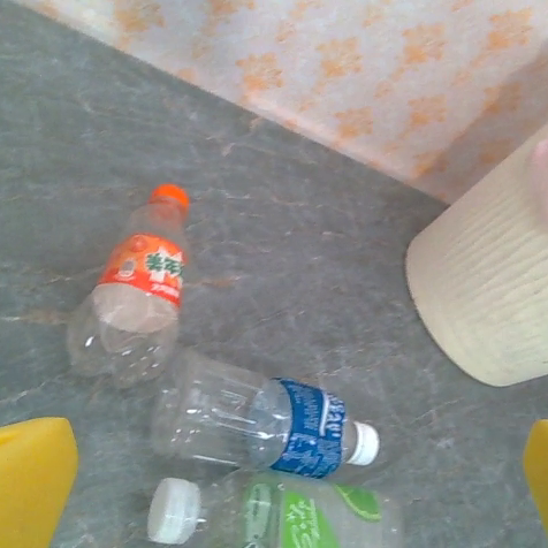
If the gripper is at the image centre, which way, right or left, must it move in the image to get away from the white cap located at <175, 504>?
right

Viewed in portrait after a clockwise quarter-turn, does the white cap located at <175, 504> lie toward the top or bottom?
top

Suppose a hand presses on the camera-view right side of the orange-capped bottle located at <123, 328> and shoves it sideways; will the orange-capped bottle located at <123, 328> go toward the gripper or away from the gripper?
away from the gripper

